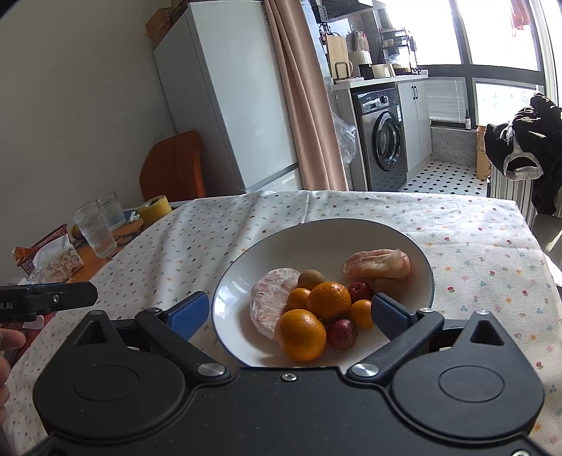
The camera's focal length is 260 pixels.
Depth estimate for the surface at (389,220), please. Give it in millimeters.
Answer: ~354 millimeters
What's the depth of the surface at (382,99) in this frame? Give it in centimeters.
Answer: ~156.4 centimeters
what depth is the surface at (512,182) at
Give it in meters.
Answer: ~0.764 meters
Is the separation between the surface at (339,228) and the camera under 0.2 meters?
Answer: no
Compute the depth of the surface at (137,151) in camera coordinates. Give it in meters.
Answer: ~1.185 meters
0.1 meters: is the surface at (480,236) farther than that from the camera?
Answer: yes
